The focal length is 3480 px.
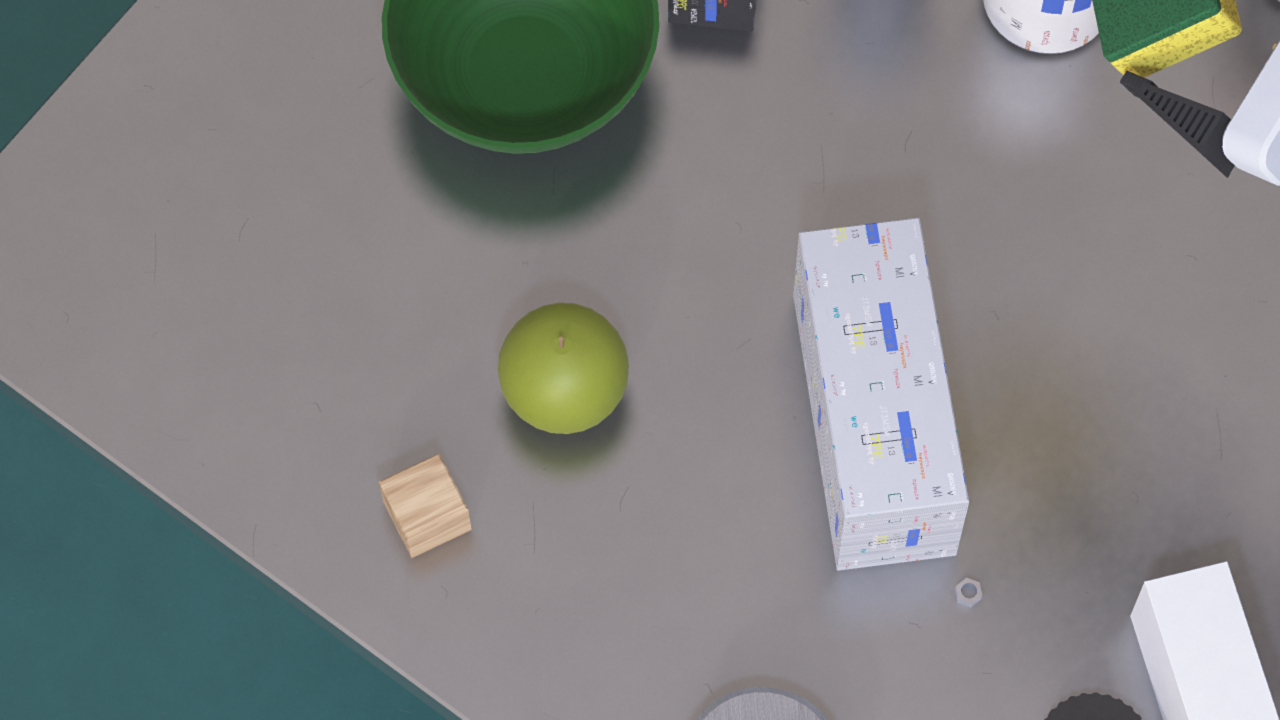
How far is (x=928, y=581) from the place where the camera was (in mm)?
1861

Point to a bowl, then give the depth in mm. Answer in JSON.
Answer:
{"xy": [520, 65], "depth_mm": 1971}

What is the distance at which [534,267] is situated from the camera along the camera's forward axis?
193.0 centimetres

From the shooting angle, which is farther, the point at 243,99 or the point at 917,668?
the point at 243,99

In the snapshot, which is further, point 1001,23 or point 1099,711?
point 1001,23

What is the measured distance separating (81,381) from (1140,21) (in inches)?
25.11

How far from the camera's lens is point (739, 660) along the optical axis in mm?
1846

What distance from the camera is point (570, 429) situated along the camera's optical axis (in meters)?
1.861

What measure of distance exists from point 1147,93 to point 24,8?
1.473m

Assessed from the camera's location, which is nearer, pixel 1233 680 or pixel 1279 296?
pixel 1233 680

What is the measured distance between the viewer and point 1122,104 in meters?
1.963

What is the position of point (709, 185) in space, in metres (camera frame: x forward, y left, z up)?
(1.947, -0.039, 0.098)

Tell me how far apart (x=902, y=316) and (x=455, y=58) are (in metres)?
0.321

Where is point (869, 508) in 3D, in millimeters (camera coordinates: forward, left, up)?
(1782, -118, -76)

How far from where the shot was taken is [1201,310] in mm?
1917

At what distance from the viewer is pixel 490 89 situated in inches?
77.38

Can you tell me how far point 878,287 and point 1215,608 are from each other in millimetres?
241

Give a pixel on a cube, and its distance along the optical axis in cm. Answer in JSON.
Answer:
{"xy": [425, 505], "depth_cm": 184.1}

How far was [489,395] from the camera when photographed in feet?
6.241
